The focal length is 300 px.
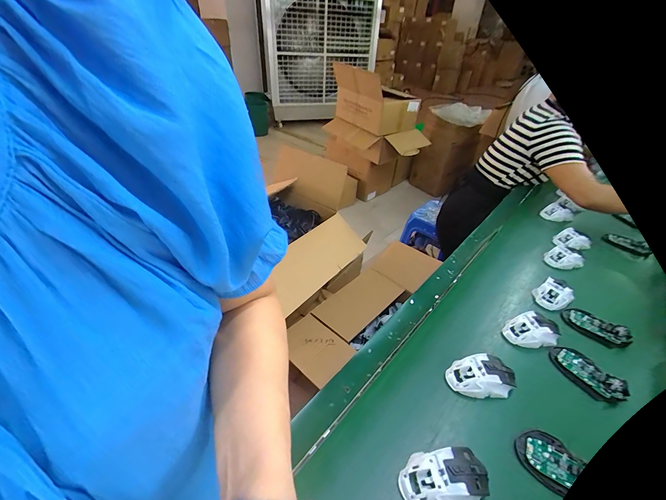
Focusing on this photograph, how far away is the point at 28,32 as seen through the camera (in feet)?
0.349

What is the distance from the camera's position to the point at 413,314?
2.061 feet

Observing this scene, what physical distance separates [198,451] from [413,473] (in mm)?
317

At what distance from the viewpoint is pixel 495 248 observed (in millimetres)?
850

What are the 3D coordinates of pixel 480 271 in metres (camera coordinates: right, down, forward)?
(0.372, 0.053, 0.759)

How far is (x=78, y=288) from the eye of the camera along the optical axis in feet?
0.412

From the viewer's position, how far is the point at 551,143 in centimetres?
101.3

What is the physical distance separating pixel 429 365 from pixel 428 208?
107.9 centimetres

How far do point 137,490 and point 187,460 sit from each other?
3.4cm

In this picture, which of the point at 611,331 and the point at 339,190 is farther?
the point at 339,190

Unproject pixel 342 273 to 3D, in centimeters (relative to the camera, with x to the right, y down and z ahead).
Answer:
(4.4, 11.3, 143.5)

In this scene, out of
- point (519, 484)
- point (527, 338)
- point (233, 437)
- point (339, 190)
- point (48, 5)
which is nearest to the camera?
point (48, 5)

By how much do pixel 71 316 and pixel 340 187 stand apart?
1038 millimetres

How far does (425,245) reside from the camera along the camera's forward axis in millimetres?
1753

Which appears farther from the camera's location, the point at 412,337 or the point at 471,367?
the point at 412,337

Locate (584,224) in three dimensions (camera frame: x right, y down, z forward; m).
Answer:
(0.763, -0.078, 0.915)

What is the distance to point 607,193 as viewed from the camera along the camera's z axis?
0.946 metres

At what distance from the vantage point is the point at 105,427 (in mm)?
138

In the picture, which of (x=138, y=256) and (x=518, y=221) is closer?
(x=138, y=256)

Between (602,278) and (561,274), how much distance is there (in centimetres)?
8.7

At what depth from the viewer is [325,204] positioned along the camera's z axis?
1188 mm

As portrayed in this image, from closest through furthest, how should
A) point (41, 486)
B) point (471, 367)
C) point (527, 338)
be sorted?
point (41, 486), point (471, 367), point (527, 338)

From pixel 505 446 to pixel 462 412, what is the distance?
67 mm
